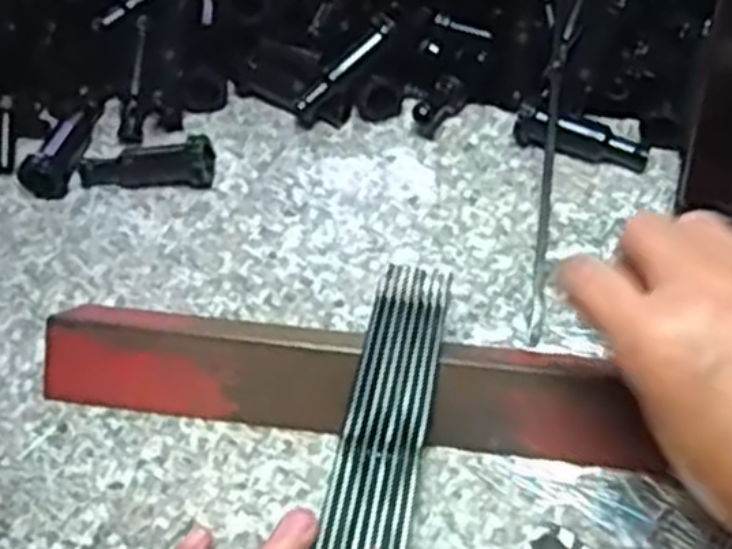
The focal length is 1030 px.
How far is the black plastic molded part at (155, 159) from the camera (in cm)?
51.4
